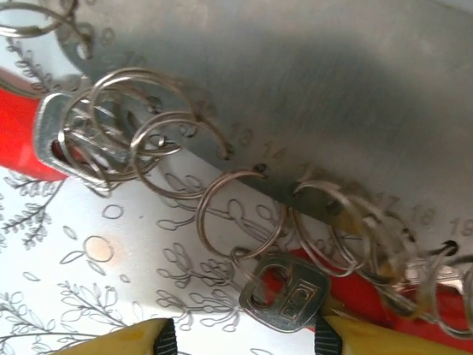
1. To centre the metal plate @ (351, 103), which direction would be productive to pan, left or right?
Right.
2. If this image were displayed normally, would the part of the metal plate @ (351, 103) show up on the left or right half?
Right.
